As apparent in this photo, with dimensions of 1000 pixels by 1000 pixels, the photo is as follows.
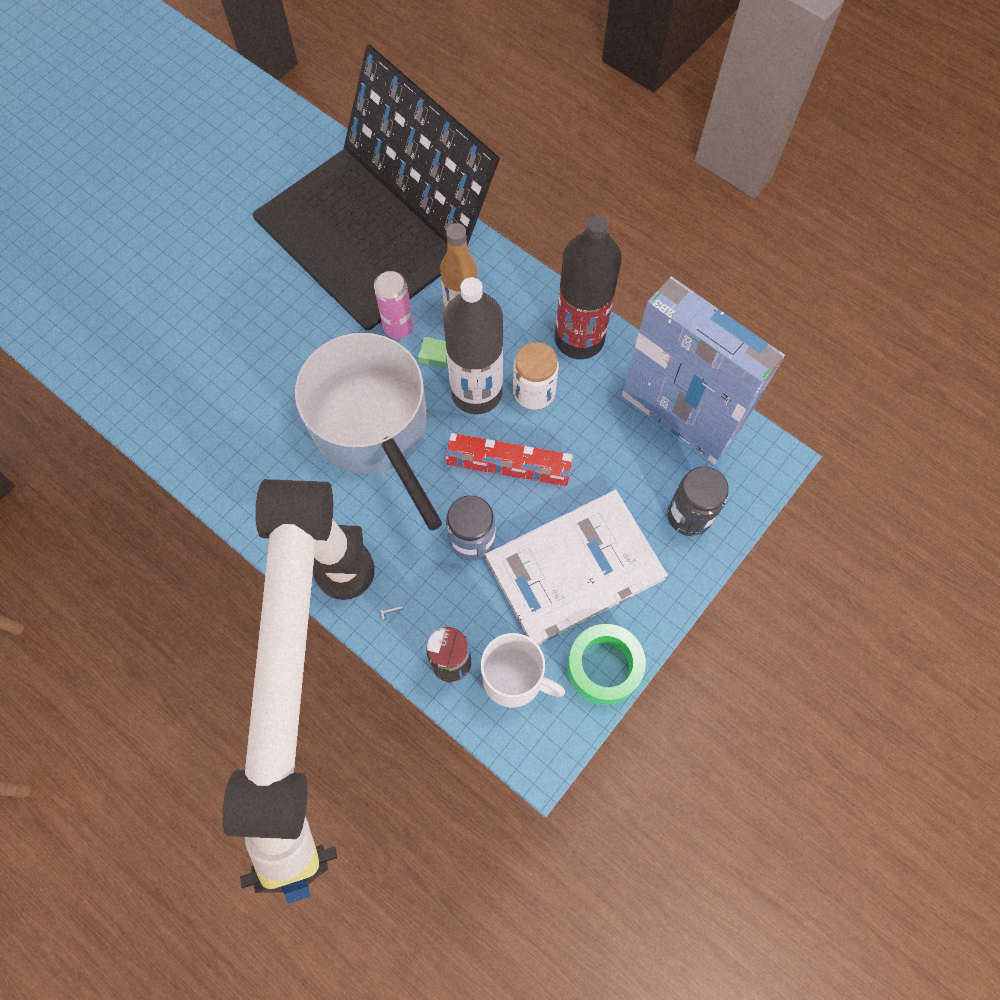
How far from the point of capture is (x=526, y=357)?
4.758ft

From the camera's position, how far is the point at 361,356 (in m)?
1.52

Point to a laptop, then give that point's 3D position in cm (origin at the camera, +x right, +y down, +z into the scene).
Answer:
(383, 193), at (-21.5, -56.5, 168.3)

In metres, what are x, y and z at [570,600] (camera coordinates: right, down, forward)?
(0.108, 0.154, 1.399)

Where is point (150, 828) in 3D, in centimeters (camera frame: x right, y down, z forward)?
(-77.8, 73.1, 203.2)

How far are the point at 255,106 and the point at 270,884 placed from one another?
1.41 metres

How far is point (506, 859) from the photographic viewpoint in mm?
2009

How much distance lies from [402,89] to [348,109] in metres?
1.31

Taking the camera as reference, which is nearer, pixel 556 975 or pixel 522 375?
pixel 522 375

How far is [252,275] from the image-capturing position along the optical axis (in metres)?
1.63

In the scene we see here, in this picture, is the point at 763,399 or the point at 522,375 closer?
the point at 522,375

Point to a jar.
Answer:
[698, 501]

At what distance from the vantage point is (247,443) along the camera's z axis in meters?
1.52

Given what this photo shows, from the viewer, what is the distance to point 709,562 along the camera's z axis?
144.6 cm

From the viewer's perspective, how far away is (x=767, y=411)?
239.4 cm

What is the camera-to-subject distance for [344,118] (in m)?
2.74

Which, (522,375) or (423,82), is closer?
(522,375)

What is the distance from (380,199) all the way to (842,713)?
152.4cm

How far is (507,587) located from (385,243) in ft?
2.22
